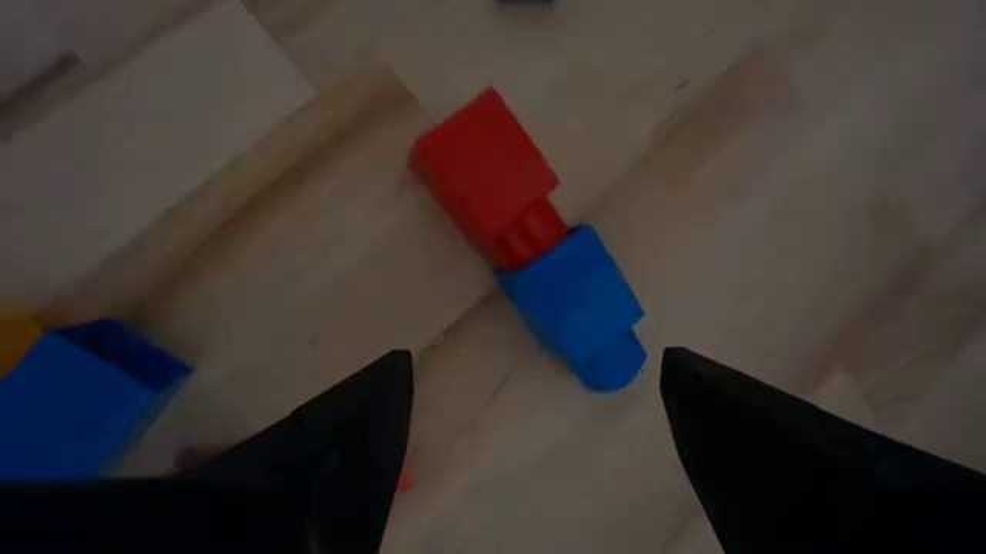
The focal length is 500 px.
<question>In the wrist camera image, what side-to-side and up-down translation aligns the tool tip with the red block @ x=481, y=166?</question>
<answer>left: 15 mm and up: 36 mm</answer>
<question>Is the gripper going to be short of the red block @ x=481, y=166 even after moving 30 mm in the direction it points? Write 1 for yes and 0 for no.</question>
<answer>1</answer>
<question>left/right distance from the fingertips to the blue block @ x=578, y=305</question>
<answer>right: 17 mm</answer>
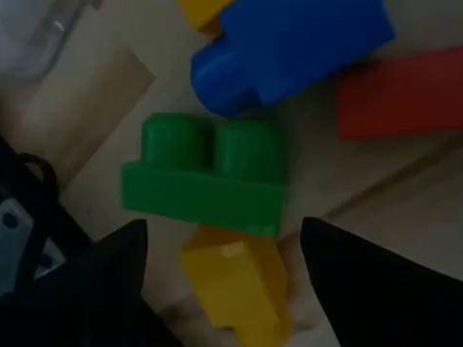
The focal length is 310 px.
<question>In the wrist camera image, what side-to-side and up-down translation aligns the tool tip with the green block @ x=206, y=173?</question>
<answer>left: 7 mm and up: 15 mm</answer>
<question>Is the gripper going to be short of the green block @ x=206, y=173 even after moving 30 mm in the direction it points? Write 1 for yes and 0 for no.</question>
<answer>0</answer>
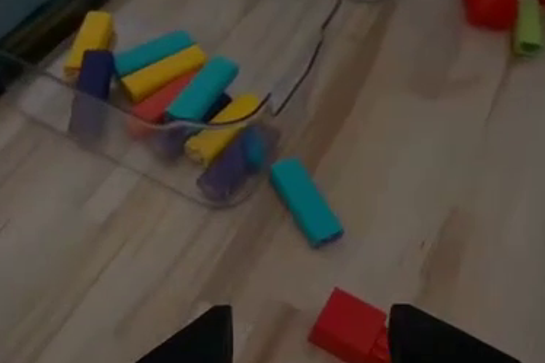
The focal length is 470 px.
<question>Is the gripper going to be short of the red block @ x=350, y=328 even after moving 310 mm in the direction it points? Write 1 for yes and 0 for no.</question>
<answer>0</answer>
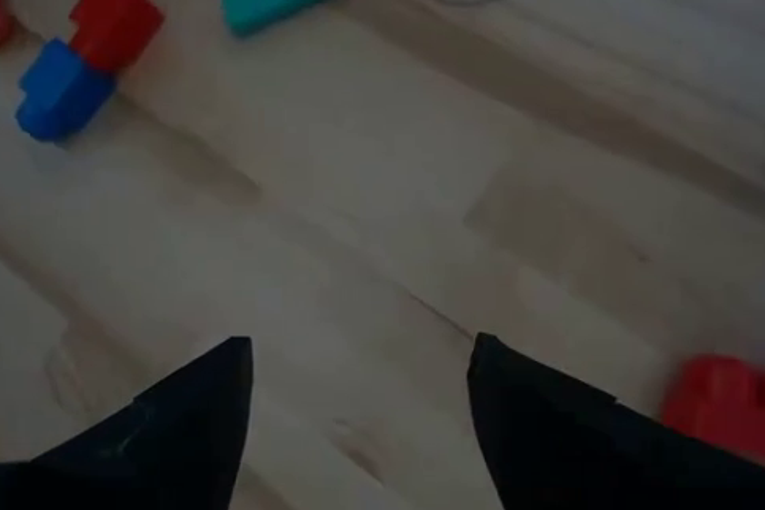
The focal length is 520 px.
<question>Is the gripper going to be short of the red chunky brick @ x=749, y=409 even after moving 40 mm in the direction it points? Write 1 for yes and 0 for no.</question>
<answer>1</answer>
